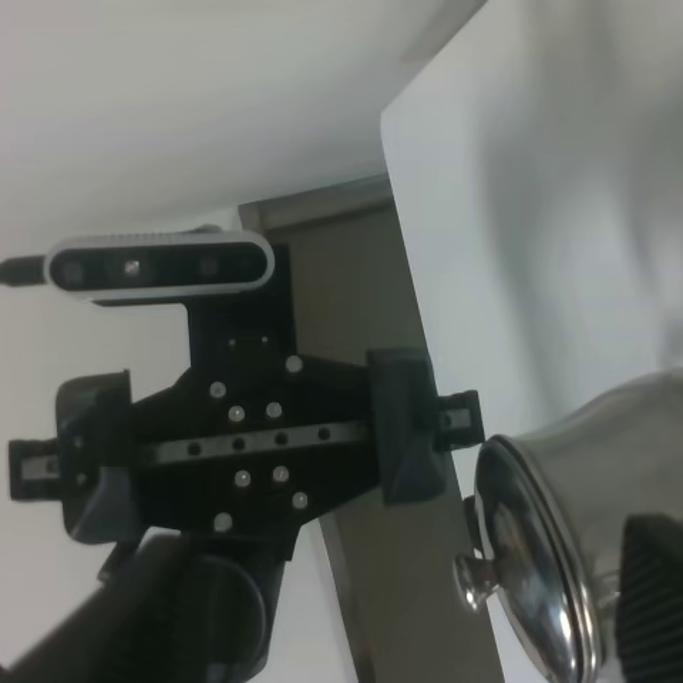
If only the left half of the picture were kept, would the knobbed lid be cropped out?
yes

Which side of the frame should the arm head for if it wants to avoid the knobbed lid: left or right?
left

